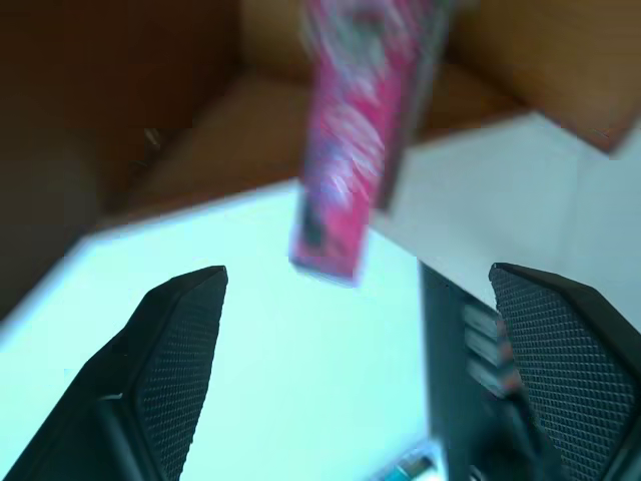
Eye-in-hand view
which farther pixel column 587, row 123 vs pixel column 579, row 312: Pixel column 587, row 123.
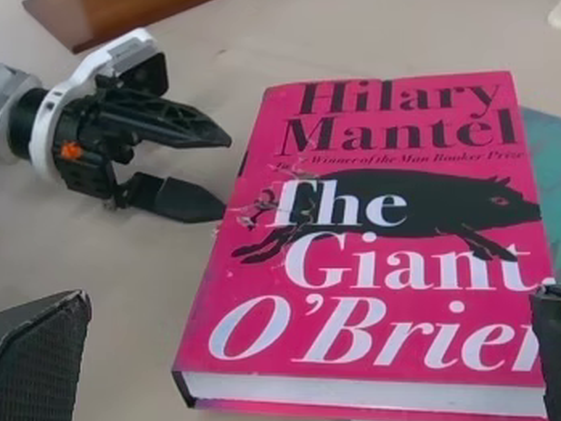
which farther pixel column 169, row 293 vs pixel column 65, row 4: Pixel column 65, row 4.
